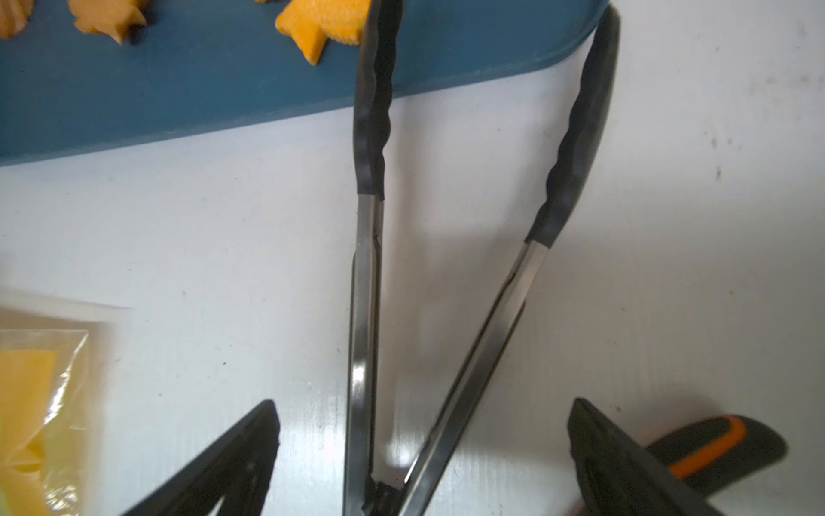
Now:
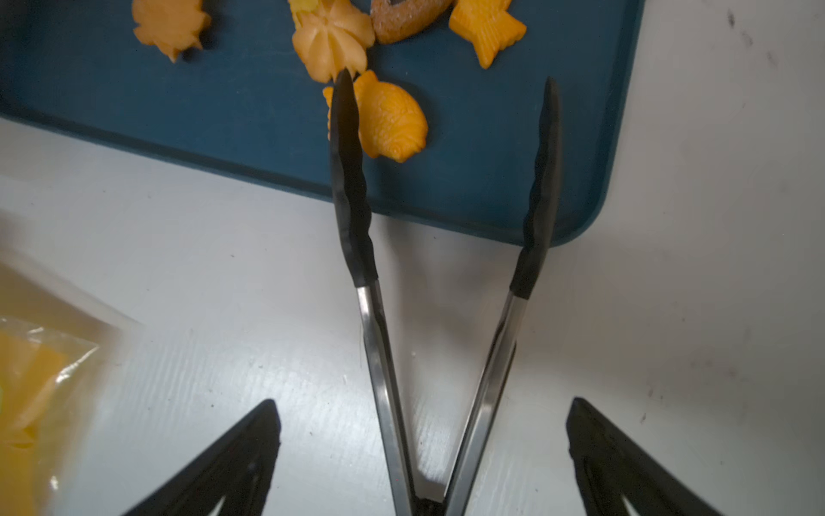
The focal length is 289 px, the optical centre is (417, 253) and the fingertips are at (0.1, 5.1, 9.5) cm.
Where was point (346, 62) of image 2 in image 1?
out of view
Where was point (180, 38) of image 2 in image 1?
[119, 12]
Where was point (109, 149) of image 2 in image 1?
[73, 157]
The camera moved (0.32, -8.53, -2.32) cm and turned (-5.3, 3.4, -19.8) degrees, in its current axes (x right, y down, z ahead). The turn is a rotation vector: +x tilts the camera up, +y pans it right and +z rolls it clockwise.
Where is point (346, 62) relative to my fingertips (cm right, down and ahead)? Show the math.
Match in image 1: out of view, so can't triangulate
Depth: about 15.8 cm
Right of the camera: about -3.9 cm
Down from the camera: about -9.7 cm
Offset = (right, down, depth) - fingertips = (-3.9, -9.7, 15.8) - (0.1, 5.1, 9.5) = (-4.0, -14.8, 6.3) cm
Between the fingers? no
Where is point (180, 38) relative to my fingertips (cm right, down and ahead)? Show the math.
Match in image 1: (119, 12)
Lens distortion: small
Corrected for the turn = (119, 12) rotated by (5.3, -3.4, 19.8) degrees = (170, -164)
Parallax in y = -164 - 38 = -202 px
Pixels from centre = -164 - 253 = -417 px
Depth = (focal length * move down - pixels from centre * move ahead) / parallax = (289 * (-8.53) - (-417) * (-2.32)) / (-202) = (-2465.17 - 967.44) / (-202) = -3432.61 / (-202) = 17.0 cm
Right of the camera: about -14.1 cm
Down from the camera: about -11.8 cm
Offset = (right, down, depth) - fingertips = (-14.1, -11.8, 17.0) - (0.1, 5.1, 9.5) = (-14.2, -16.9, 7.5) cm
Between the fingers? no
